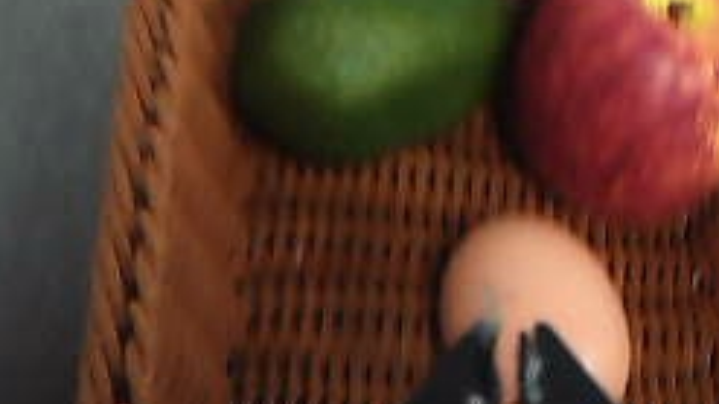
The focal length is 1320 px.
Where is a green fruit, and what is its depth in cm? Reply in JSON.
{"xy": [371, 53], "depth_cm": 32.6}
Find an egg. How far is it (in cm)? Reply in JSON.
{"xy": [519, 271], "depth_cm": 31.3}
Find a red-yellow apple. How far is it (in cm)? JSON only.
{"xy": [647, 59], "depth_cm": 33.2}
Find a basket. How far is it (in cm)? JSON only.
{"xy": [260, 297], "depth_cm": 32.8}
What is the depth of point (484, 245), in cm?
32.3
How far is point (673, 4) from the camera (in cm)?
34.9
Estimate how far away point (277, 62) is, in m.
0.324
